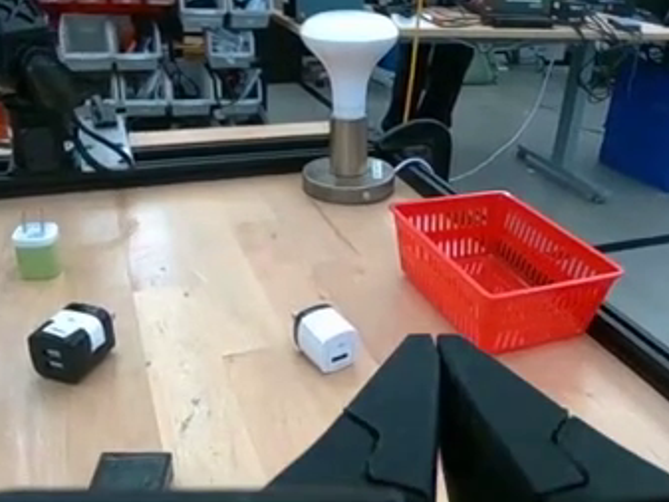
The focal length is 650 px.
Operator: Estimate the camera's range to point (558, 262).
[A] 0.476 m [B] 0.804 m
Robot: [A] 0.476 m
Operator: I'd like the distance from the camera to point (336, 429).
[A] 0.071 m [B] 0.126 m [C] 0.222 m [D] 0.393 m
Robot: [A] 0.071 m
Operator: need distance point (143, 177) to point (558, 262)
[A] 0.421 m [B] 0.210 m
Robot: [A] 0.421 m
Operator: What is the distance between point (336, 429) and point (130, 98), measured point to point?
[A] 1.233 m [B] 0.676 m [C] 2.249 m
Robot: [C] 2.249 m
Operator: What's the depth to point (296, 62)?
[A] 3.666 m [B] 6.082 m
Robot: [A] 3.666 m
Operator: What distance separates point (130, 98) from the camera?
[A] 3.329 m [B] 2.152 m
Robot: [B] 2.152 m
